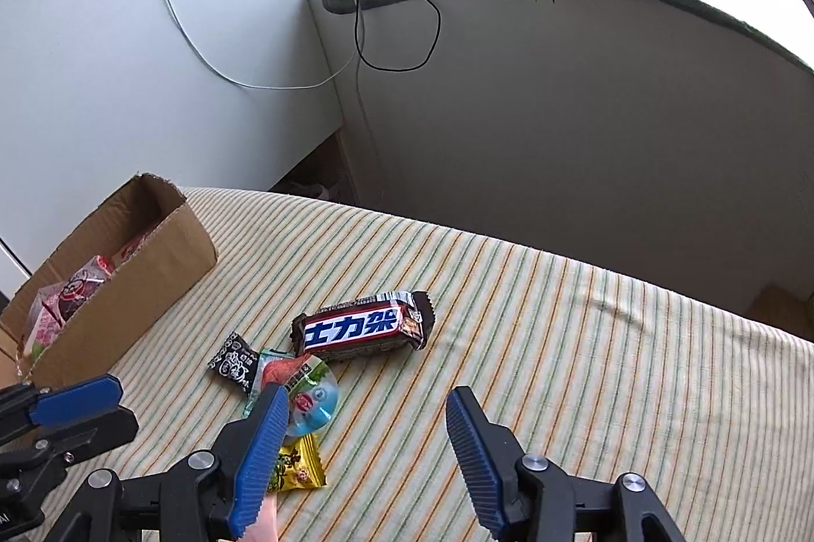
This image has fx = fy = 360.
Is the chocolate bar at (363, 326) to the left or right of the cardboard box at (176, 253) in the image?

right

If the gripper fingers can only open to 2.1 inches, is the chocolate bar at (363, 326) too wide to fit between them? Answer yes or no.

No.

